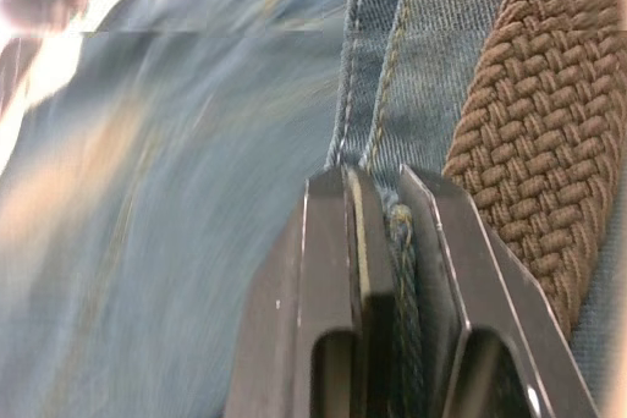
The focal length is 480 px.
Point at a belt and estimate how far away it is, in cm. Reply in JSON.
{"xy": [540, 125], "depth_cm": 9.0}
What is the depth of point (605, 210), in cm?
8.6
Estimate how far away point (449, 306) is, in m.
0.058
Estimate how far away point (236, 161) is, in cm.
13.5
